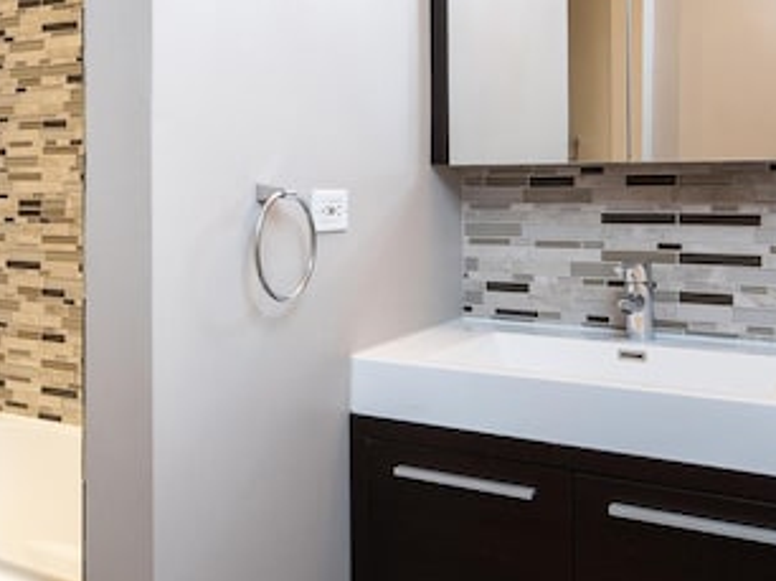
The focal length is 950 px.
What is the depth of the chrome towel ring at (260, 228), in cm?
166.8
